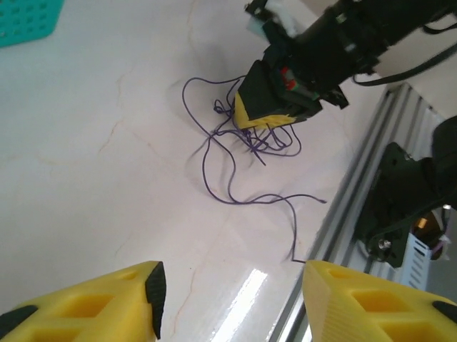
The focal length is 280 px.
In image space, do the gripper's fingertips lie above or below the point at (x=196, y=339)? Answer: above
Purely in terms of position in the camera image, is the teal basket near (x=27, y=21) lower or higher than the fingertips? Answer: higher
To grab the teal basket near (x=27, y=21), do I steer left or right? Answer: left
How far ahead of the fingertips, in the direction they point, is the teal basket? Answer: 191 millimeters
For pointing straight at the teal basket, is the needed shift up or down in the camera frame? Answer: up
